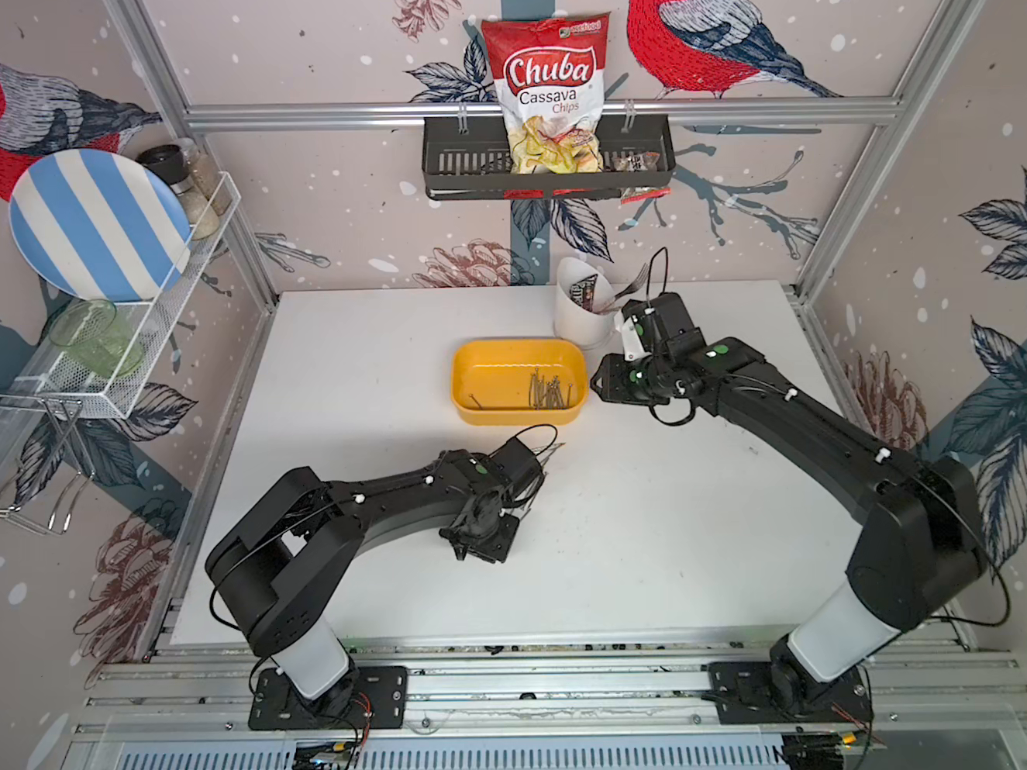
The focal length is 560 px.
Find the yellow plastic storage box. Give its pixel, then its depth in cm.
(497, 383), 107.9 cm
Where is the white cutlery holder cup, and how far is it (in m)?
(584, 315), 1.026 m
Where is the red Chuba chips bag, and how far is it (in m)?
(549, 70), 0.813 m
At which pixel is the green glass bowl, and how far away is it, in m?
(93, 336), 0.684 m
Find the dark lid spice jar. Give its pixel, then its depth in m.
(169, 162), 0.809 m
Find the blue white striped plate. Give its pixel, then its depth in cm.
(96, 225), 73.3 cm
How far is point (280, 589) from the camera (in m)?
0.448
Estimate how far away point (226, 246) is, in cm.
113.3
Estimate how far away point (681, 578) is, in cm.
85.1
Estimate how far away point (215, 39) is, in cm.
89.1
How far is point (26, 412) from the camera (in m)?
0.624
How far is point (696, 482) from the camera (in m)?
0.945
